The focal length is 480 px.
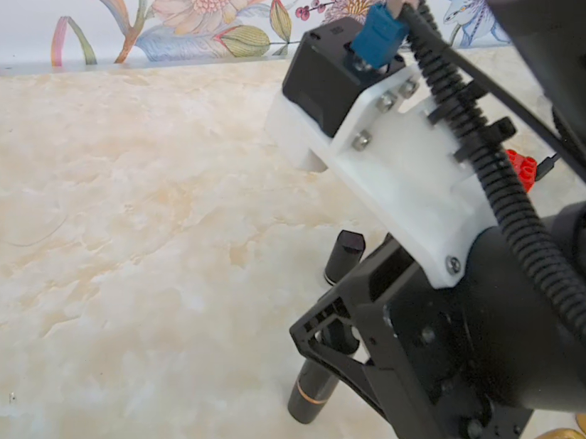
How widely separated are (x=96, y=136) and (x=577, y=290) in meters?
0.394

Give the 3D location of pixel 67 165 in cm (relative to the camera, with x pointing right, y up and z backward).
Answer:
(-19.7, 4.4, -38.6)

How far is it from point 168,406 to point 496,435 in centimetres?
18.8

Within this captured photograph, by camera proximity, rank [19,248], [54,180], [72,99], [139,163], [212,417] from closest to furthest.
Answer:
[212,417] → [19,248] → [54,180] → [139,163] → [72,99]

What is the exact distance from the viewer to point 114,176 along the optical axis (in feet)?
1.286

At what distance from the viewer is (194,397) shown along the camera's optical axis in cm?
29.0

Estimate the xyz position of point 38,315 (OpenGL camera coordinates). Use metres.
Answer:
(-0.170, -0.060, -0.297)

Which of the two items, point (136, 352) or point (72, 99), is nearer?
point (136, 352)

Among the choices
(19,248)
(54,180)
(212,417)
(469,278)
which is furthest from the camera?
(54,180)

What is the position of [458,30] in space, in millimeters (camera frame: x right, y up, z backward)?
(216, 242, -696)

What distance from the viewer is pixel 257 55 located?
60.2 centimetres

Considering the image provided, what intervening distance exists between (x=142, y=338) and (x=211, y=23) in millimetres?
378

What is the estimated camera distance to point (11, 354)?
276 millimetres

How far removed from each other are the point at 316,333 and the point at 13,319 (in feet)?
0.665

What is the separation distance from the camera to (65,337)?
0.959 feet

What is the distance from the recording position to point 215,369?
11.98 inches

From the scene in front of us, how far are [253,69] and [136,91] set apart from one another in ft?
0.454

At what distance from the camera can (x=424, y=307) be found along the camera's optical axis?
15.6 centimetres

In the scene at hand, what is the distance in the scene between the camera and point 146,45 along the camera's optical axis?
0.535 m

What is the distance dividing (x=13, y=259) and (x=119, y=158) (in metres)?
0.128

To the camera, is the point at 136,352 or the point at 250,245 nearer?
the point at 136,352

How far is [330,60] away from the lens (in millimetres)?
155

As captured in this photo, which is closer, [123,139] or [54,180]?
[54,180]
